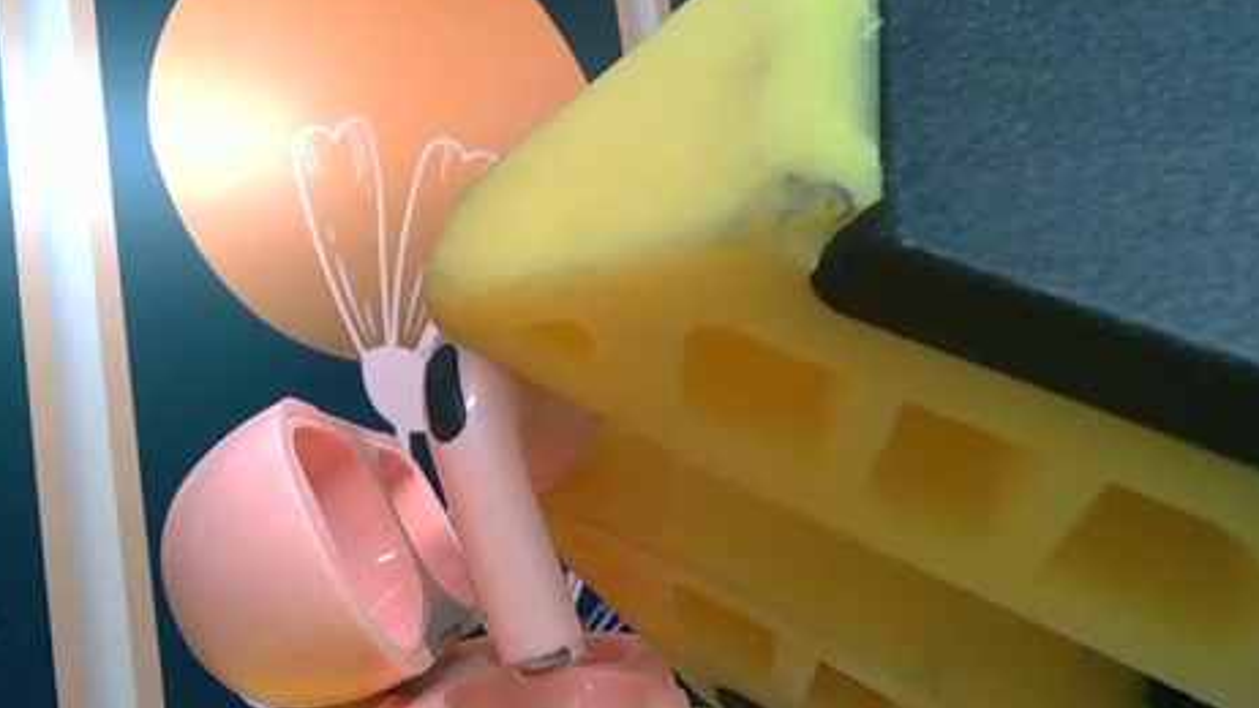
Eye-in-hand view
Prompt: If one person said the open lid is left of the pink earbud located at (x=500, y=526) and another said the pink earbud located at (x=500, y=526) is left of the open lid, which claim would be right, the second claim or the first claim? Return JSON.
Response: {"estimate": "the first claim"}

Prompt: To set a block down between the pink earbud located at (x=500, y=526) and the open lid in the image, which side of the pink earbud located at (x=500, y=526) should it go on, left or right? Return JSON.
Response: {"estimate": "left"}

